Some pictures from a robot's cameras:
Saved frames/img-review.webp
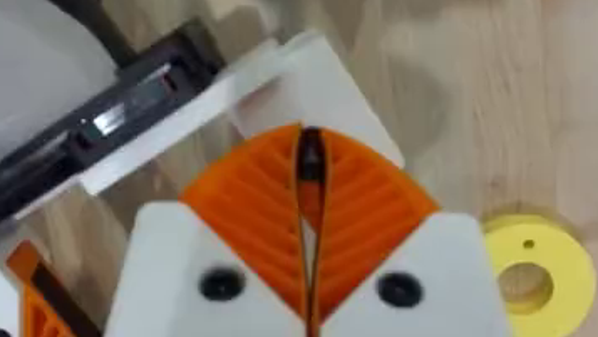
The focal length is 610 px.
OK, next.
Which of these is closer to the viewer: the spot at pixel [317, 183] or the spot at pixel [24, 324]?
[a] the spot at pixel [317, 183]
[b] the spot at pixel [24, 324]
[a]
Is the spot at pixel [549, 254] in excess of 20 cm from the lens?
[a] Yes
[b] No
[a]
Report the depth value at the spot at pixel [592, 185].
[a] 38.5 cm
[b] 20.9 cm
[a]
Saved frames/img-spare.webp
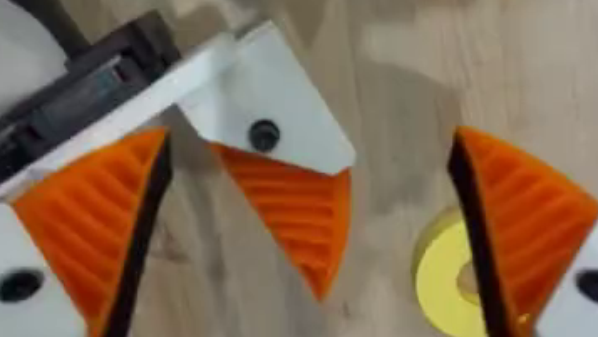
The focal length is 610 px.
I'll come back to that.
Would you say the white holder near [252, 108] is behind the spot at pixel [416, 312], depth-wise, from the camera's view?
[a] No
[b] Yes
[a]
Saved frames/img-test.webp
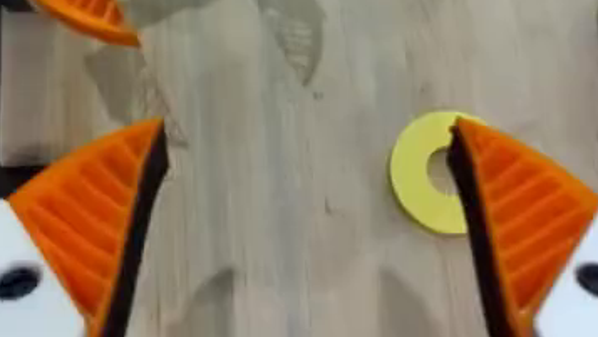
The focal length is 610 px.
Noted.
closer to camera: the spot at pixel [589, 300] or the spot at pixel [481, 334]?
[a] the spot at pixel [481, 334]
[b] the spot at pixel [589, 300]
[b]
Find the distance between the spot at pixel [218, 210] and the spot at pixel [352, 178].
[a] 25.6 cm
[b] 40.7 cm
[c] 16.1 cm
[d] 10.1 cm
[d]
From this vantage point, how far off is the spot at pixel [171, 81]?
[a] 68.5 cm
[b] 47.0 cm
[b]
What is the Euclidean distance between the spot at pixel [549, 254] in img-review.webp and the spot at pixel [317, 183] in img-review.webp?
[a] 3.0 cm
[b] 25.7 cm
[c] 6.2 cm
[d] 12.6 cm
[b]
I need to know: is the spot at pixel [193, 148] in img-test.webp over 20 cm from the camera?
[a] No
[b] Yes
[b]
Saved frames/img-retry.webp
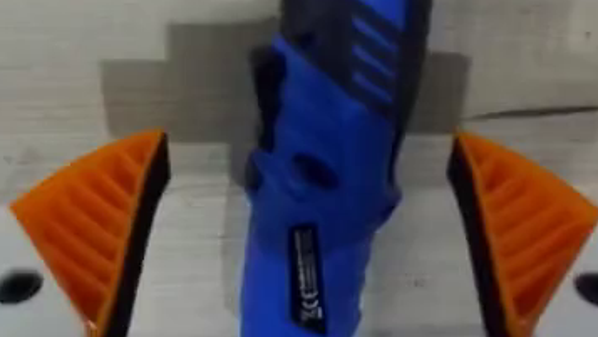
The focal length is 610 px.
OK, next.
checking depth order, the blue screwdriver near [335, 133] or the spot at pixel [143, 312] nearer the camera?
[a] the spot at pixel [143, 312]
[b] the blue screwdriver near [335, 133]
[b]
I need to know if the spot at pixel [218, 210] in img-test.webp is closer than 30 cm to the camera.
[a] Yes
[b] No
[b]
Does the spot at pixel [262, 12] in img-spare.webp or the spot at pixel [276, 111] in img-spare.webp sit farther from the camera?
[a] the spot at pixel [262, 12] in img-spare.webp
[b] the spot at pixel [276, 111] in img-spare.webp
[a]
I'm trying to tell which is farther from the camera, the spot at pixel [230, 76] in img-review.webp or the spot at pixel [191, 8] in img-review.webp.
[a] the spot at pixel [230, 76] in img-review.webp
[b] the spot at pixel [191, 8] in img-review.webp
[b]
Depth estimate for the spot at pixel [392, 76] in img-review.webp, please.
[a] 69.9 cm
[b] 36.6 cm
[b]
